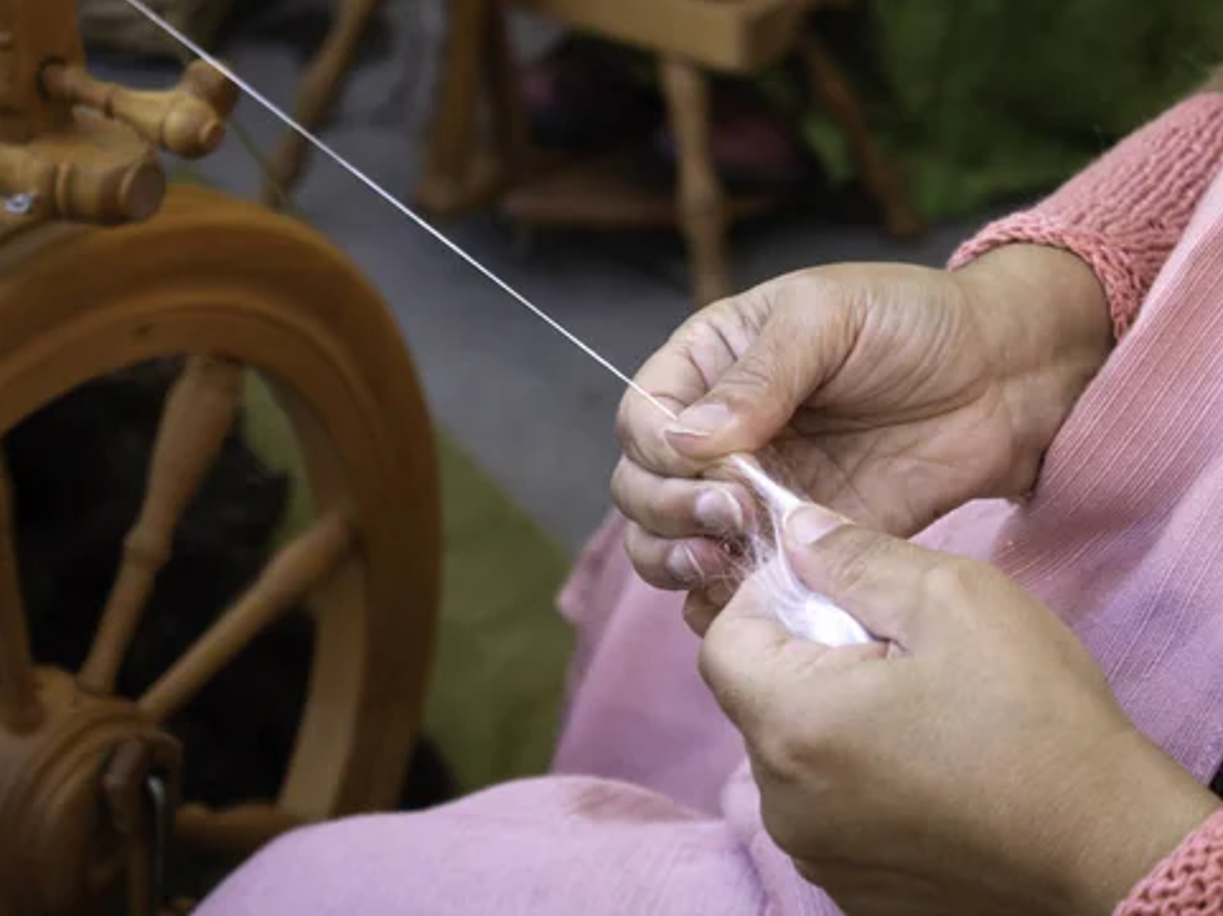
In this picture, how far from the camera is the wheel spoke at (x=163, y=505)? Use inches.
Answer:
39.5 in
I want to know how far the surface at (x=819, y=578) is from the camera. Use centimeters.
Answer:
79.9 cm
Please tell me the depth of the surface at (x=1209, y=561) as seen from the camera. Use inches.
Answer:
33.7 in
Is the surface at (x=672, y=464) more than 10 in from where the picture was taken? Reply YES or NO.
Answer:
YES
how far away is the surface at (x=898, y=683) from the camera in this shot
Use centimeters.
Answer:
76.0 cm
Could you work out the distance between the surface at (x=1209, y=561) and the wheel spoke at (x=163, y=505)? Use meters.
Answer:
0.382 m
